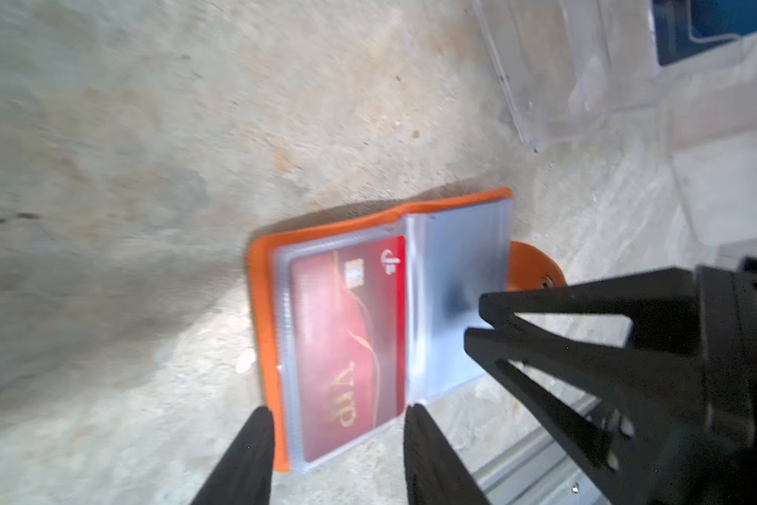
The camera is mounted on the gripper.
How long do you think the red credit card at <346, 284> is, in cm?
8.3
